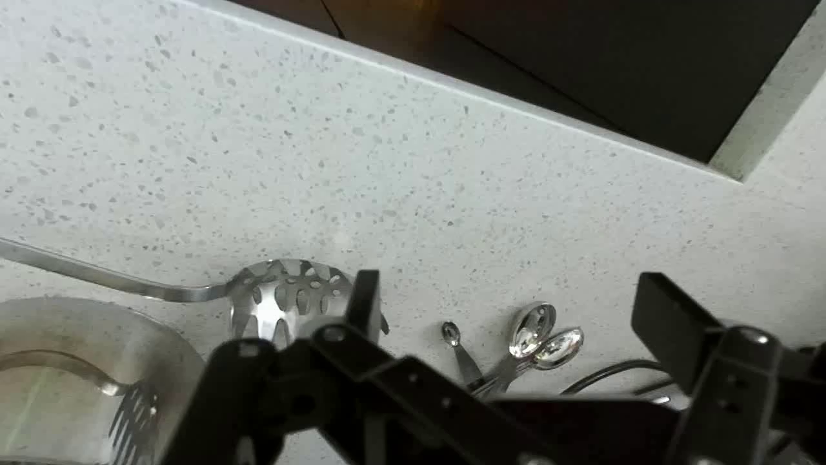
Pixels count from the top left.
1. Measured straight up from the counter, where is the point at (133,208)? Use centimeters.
0.0 cm
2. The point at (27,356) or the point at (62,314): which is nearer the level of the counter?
the point at (62,314)
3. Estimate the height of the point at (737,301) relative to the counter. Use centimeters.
0.0 cm
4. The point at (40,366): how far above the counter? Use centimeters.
5.4 cm
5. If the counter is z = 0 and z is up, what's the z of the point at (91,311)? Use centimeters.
1.6 cm
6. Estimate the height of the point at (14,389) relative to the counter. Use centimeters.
6.8 cm
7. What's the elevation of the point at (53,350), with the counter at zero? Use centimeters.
4.4 cm
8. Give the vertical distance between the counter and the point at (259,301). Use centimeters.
2.2 cm
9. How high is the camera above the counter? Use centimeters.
23.6 cm
